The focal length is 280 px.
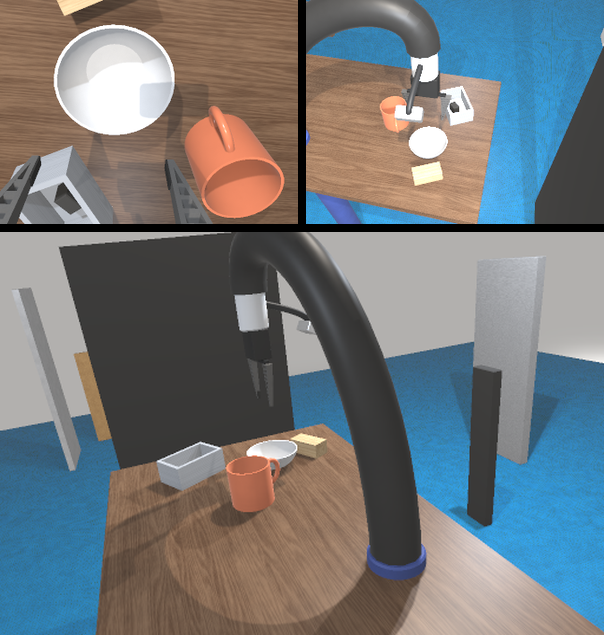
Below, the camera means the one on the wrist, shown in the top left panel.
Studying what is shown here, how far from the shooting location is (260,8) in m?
0.292

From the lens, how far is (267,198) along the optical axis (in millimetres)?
326

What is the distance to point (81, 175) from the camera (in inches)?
13.85

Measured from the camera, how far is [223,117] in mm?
288

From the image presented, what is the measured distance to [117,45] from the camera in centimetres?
29.1

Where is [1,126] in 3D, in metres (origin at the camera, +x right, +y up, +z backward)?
(-0.182, -0.018, -0.331)

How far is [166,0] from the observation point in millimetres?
277

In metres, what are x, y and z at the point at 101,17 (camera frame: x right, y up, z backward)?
(-0.049, 0.098, -0.278)

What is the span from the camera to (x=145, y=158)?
37.8 cm

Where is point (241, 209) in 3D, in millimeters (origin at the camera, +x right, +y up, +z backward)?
(104, -110, -334)

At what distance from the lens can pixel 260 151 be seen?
29.6 cm

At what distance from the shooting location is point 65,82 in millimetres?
284
